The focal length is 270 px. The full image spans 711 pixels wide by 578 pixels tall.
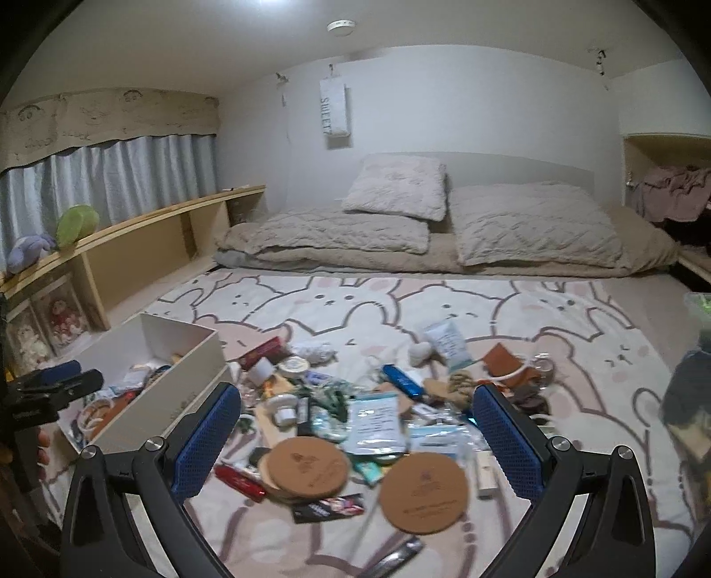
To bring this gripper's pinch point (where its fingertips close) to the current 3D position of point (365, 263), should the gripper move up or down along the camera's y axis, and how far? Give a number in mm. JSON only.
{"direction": "up", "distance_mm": 177}

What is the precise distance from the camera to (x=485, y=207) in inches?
34.46

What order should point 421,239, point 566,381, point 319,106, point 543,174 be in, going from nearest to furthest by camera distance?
point 566,381 < point 421,239 < point 543,174 < point 319,106

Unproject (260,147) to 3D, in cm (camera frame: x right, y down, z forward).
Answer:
(-52.7, -85.4, 123.6)

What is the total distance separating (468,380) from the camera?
1.203 feet

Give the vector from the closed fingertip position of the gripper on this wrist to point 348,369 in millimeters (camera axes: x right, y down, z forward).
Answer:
(-17, 74, 340)

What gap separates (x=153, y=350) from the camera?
499 mm

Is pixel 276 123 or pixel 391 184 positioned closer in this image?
pixel 391 184

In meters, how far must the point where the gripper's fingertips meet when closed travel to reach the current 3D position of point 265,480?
0.227

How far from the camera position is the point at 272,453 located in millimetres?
287

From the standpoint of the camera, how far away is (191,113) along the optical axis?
3.244ft

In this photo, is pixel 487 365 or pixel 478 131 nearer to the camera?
pixel 487 365

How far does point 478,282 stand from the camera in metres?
0.738

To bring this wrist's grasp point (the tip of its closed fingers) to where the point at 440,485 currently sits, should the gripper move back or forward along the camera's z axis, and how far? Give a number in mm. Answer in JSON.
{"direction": "forward", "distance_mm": 110}

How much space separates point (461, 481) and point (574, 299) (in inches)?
24.47

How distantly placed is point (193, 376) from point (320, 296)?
454 mm

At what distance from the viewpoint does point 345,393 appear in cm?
39.9

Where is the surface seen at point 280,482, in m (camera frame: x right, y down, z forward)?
(-0.084, 0.192, 0.247)

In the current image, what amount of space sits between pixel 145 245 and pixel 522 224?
4.800 feet

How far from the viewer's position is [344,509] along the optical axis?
0.232 m

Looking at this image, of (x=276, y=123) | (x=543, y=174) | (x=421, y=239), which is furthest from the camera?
(x=276, y=123)

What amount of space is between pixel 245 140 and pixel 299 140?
34.4 cm

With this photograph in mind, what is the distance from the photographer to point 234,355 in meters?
0.545

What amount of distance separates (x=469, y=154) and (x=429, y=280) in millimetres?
717

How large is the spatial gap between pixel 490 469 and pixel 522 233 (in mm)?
777

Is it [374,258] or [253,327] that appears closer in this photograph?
[253,327]

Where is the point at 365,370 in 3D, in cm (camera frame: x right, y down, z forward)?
(1.3, 10.9, 46.3)
